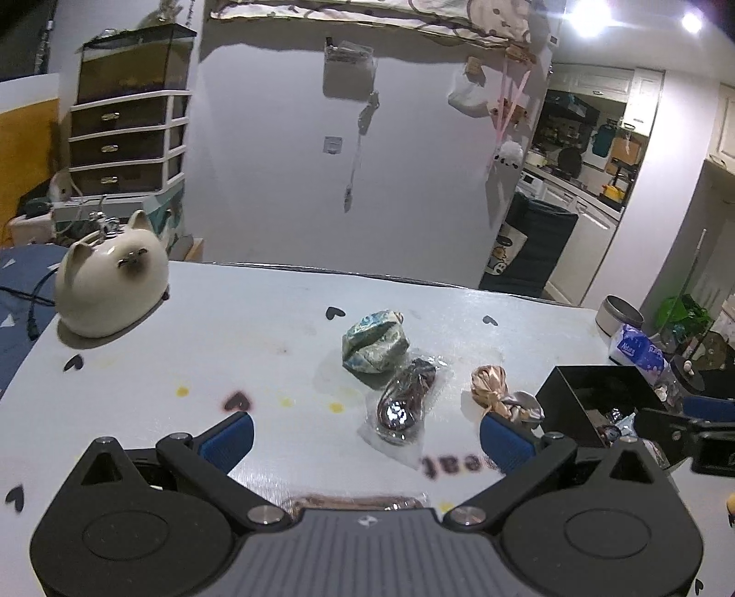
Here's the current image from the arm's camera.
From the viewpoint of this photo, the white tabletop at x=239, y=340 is 15.6 in away.
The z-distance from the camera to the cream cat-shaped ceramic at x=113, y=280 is 12.5 in.
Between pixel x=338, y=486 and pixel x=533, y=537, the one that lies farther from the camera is pixel x=338, y=486.
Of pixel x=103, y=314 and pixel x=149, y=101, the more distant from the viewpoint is pixel x=149, y=101.
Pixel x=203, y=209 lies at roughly 39.9 in from the camera.
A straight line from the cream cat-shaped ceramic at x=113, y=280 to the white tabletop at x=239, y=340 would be 7.0 in long.
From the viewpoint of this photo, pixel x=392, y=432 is 13.3 in away.
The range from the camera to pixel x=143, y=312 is 15.0 in.
